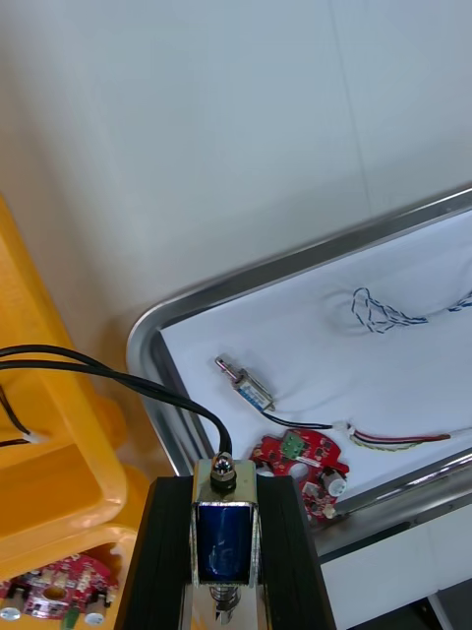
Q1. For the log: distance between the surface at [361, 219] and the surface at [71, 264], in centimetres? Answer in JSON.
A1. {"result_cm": 19.9}

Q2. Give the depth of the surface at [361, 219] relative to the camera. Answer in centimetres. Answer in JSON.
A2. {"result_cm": 27.0}

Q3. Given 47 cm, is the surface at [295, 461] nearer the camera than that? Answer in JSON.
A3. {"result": true}

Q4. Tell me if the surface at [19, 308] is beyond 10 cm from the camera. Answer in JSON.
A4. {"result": true}

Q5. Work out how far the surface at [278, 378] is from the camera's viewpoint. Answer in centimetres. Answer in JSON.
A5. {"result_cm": 29.2}

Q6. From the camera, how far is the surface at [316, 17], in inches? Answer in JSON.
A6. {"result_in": 9.1}

